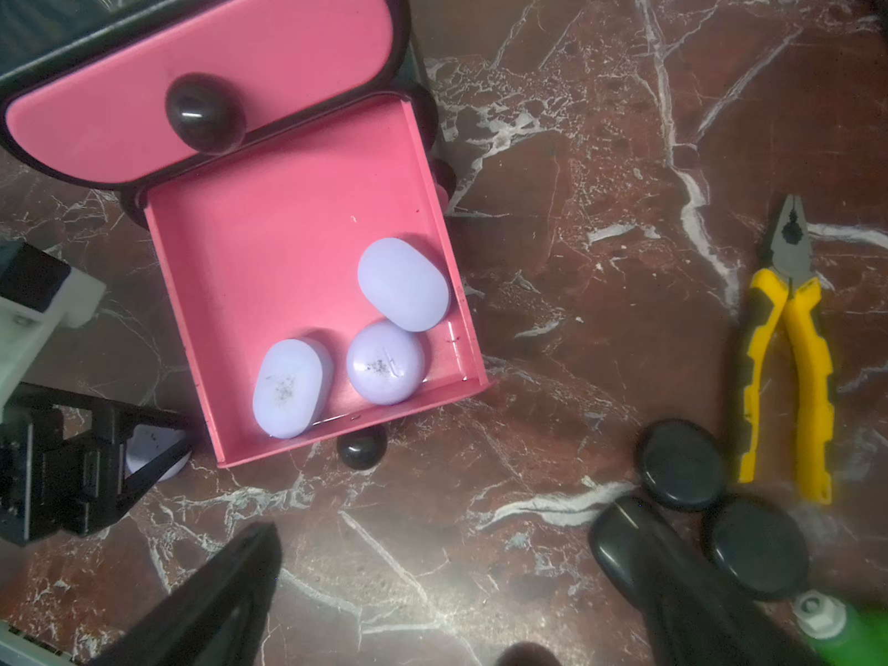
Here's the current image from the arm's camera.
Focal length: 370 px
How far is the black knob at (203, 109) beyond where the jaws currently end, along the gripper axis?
11.9cm
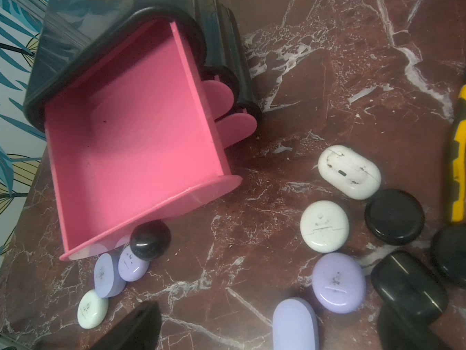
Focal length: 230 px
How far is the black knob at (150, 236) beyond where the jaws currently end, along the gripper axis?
8.0cm
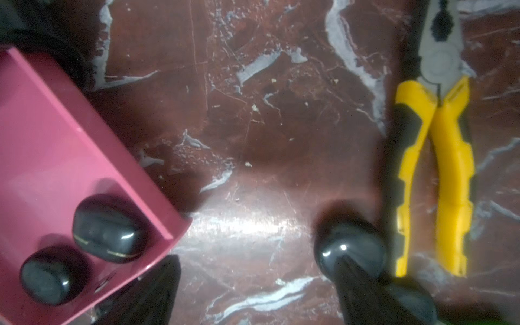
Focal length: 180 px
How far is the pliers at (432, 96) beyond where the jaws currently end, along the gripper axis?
4.9cm
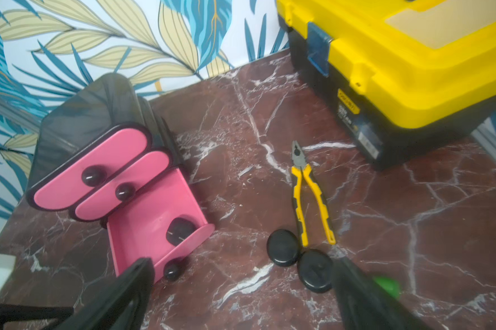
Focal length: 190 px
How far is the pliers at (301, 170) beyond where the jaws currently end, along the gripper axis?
22.7cm
